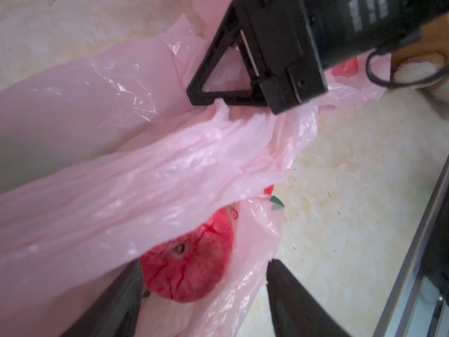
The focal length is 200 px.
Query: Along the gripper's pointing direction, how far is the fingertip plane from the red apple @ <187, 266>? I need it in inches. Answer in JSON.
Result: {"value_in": 0.8}
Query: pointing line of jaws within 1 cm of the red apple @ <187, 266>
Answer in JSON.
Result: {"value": false}
